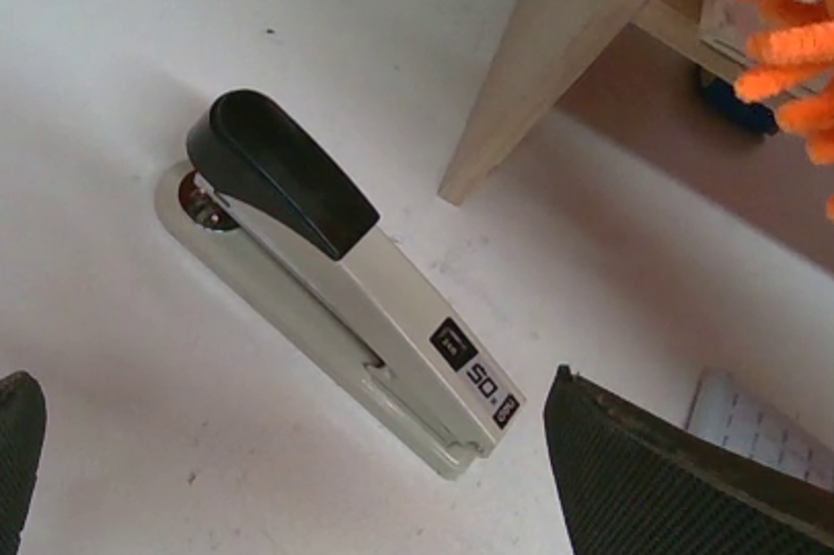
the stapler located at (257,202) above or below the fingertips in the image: above
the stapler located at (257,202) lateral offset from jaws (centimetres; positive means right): -1.2
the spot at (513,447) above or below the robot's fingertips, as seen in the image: below
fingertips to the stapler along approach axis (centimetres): 10.6
